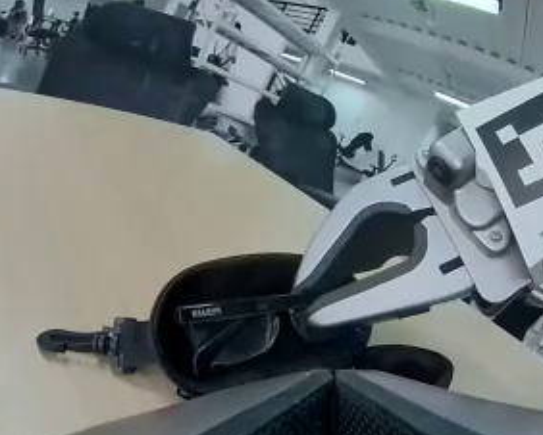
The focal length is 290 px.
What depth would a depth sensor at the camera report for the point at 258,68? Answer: about 531.9 centimetres
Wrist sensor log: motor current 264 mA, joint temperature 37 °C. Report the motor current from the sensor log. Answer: 264 mA
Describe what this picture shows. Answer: A white and grey robot gripper holds a pair of dark-framed glasses at an open black case with a clip on a light wooden table, with office chairs in the background.
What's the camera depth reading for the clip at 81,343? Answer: about 13.0 centimetres
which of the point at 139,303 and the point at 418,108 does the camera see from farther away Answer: the point at 418,108
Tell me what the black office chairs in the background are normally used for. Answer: They are normally used for sitting on, such as at a desk.
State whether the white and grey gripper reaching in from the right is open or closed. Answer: Its jaws are closed or nearly closed at the tips, around the glasses.
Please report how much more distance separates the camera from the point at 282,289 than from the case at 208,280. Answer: about 3.3 centimetres
